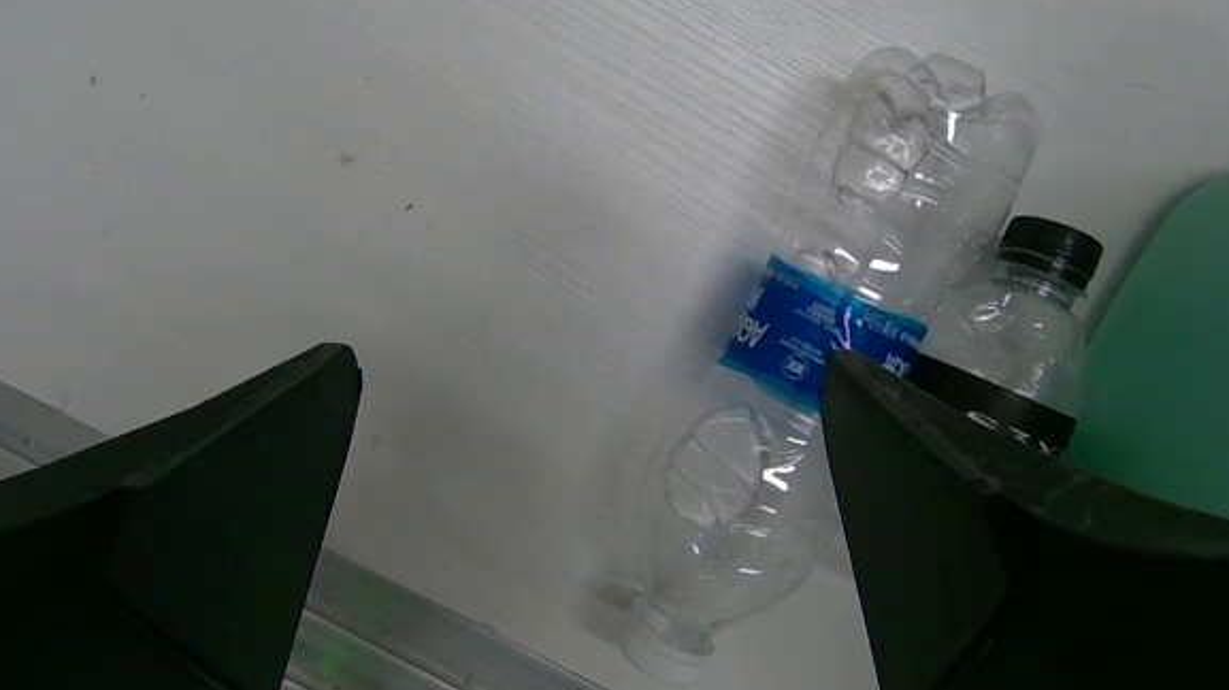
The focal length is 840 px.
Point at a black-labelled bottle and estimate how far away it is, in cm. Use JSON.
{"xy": [1002, 354], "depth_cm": 27.4}
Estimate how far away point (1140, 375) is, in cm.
28.1
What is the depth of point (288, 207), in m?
0.30
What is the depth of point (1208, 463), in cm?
23.7
